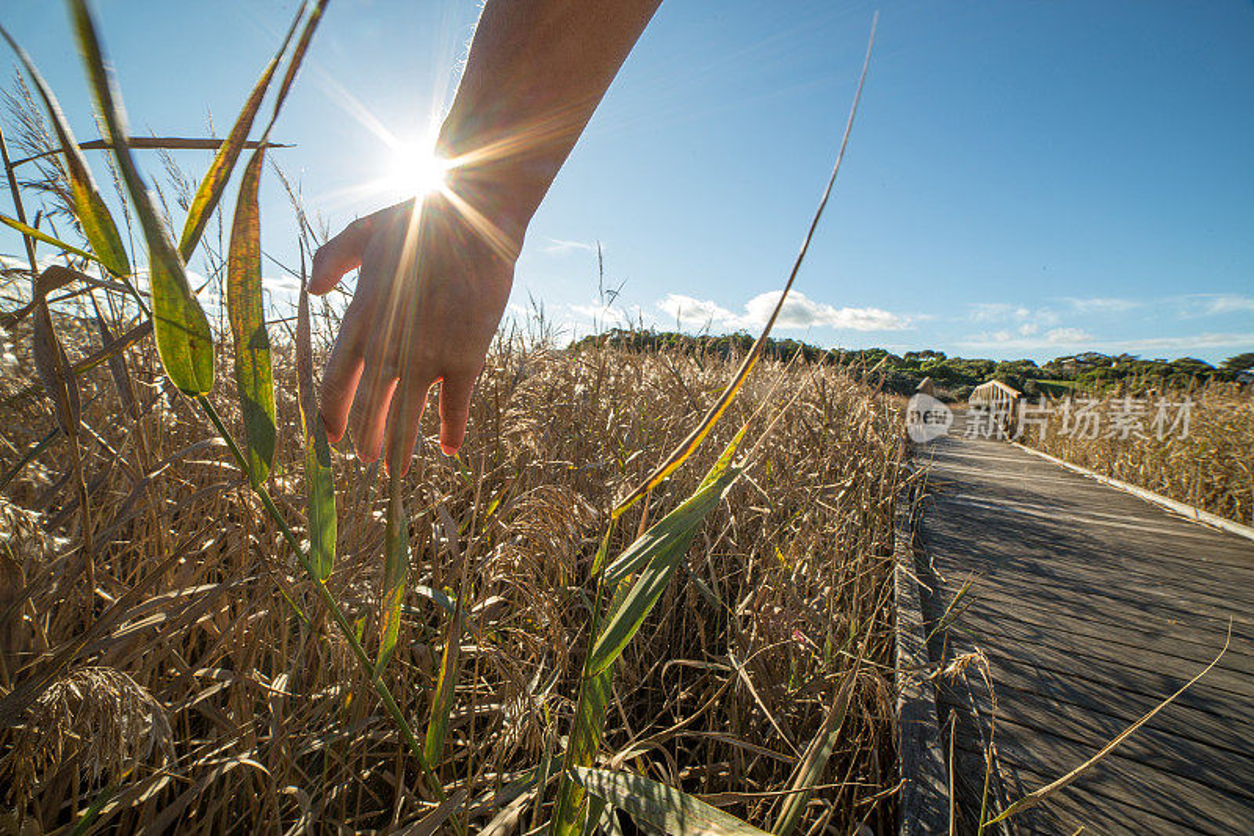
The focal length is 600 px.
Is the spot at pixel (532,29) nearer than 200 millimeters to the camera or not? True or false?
False.
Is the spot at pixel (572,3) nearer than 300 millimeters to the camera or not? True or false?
False.
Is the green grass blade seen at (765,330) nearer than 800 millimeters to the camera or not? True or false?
True.
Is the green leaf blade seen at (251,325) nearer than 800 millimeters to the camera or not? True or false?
True.
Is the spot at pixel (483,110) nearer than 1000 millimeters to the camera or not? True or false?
True.
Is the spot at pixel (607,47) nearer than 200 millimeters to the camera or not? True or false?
False.
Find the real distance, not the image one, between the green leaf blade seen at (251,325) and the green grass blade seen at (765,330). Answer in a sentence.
The distance of the green leaf blade seen at (251,325) from the green grass blade seen at (765,330) is about 303 millimeters.
